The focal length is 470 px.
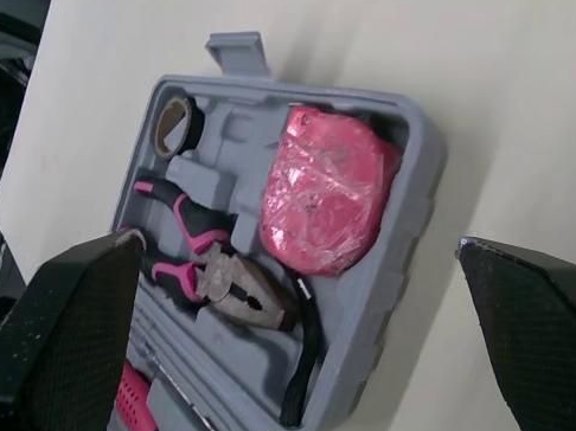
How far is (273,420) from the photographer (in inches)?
6.49

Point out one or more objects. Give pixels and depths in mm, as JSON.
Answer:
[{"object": "tape measure", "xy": [321, 188], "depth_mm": 168}]

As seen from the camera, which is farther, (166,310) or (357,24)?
(166,310)

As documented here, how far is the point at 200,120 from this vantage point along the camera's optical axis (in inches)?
9.92

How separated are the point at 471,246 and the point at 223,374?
129mm

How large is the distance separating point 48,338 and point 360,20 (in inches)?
6.69

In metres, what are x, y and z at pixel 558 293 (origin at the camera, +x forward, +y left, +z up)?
(0.071, -0.041, -0.012)

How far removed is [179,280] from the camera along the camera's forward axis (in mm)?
222

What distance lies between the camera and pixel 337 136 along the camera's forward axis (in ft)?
0.543

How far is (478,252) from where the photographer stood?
96 mm

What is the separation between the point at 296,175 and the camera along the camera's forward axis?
176mm

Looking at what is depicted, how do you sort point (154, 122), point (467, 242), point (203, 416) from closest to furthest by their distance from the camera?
1. point (467, 242)
2. point (203, 416)
3. point (154, 122)

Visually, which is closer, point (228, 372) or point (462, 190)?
point (462, 190)

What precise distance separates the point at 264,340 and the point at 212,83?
138 mm

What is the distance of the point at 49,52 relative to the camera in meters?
0.620

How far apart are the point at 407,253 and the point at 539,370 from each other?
7.8 centimetres

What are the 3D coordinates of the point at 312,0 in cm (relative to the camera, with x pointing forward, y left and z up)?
(21.0, -1.1, 9.8)

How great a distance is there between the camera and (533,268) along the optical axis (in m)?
0.077
